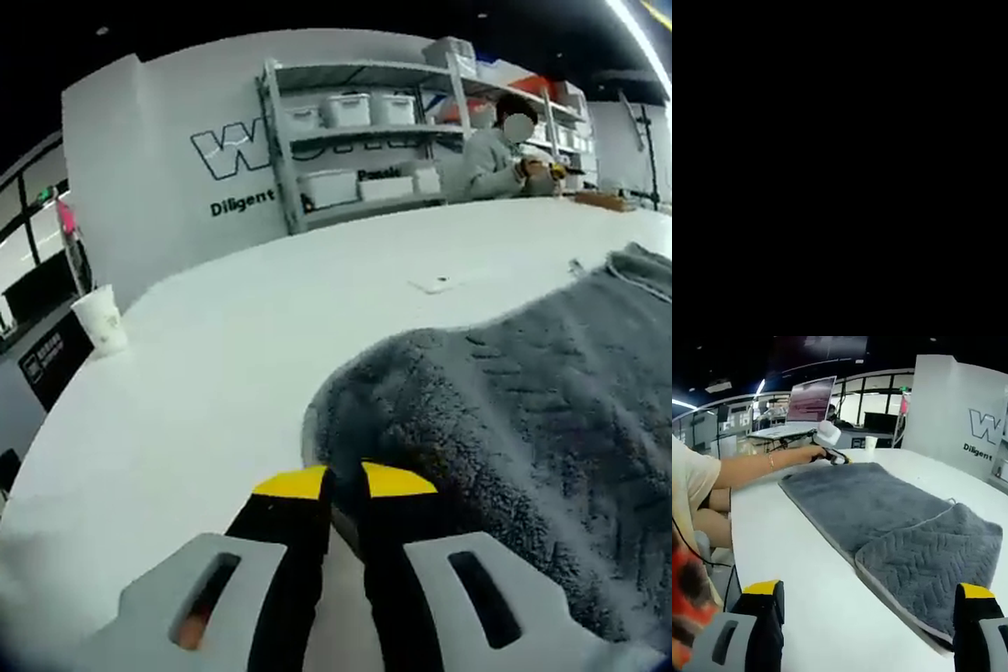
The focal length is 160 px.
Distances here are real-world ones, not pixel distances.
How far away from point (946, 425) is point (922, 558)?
9.151 ft

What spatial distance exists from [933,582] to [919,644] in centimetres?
8.8

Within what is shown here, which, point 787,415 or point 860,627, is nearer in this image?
point 860,627

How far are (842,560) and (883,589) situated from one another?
0.233ft

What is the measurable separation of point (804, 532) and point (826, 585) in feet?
0.347

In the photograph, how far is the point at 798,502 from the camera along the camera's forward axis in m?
0.331

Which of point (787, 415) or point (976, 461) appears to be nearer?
point (787, 415)

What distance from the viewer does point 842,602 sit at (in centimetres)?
15.7

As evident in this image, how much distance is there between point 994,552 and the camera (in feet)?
0.629

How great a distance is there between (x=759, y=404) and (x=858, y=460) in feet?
20.241

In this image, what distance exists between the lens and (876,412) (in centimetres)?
371.0

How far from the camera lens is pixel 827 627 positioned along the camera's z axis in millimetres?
128

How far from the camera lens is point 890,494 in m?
0.386

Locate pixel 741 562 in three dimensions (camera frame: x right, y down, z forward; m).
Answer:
(-0.152, 0.082, 0.194)

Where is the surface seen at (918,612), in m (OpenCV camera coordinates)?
(0.083, 0.121, 0.131)

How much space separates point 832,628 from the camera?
0.128 metres

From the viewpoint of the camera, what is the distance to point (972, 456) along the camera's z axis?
5.914 ft

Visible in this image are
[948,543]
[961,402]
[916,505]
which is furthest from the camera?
[961,402]

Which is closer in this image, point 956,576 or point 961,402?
point 956,576

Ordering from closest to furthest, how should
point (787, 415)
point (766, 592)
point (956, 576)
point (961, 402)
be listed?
point (766, 592) → point (956, 576) → point (787, 415) → point (961, 402)

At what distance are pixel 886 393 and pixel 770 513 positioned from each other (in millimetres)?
4317

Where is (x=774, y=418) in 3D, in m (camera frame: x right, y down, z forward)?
(-1.969, -2.434, 3.841)

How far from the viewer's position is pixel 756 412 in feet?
15.243
